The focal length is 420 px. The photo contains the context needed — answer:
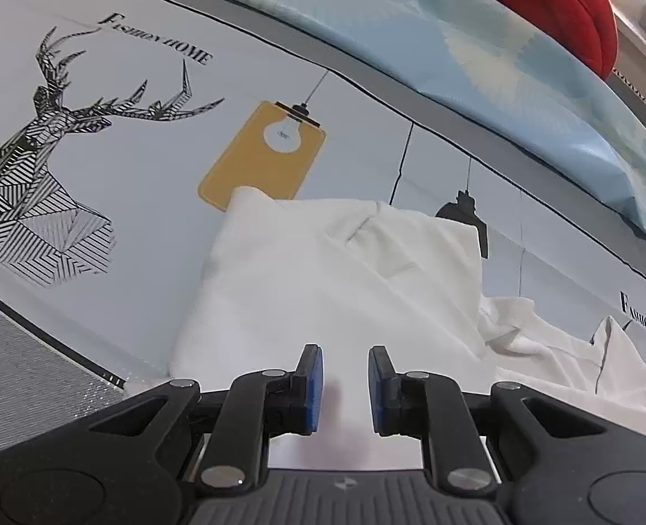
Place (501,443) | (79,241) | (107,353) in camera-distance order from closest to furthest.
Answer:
(501,443) < (107,353) < (79,241)

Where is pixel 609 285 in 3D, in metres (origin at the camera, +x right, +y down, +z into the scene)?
(0.325, 0.028, 0.397)

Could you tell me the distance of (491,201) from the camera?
37.8 cm

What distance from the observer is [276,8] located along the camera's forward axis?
38.7cm

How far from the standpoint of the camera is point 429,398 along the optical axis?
9.0 cm

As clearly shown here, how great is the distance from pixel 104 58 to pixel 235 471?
1.153ft

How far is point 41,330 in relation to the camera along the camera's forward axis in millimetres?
191

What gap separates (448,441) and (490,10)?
1.977ft

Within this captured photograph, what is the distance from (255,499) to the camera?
0.056 metres

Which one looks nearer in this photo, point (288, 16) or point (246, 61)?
point (246, 61)

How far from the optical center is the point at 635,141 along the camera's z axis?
0.546 meters

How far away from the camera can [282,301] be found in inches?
8.92

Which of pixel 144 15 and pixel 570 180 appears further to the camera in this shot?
pixel 570 180

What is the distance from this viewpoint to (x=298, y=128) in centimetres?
32.7

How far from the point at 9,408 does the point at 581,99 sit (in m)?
0.738

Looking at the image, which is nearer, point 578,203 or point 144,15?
point 144,15

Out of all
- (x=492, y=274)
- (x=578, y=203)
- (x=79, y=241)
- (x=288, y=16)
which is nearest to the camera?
(x=79, y=241)

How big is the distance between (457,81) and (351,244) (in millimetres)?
291

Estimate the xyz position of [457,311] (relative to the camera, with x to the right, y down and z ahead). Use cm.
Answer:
(8.9, 3.3, 26.8)

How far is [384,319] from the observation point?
0.783 ft

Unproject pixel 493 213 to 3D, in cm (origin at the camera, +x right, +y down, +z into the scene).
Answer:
(16.0, -4.6, 37.2)

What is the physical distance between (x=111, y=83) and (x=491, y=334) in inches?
13.78

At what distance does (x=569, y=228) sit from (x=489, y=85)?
0.641 ft
